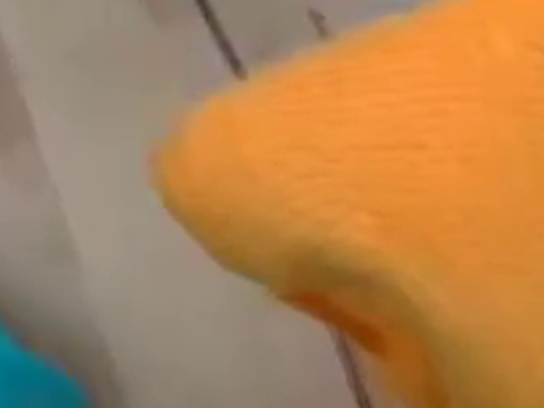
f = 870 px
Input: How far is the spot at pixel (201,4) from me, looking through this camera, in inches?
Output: Roughly 10.8 inches.
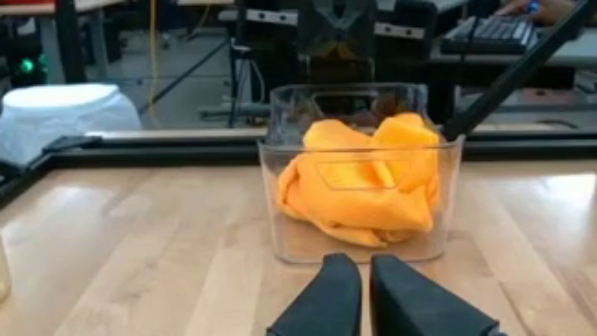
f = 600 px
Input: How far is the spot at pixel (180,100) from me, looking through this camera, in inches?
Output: Roughly 194.1 inches.
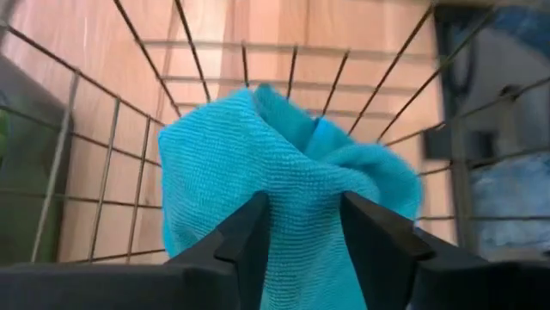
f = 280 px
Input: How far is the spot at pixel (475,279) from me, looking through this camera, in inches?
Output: Roughly 1.6 inches.
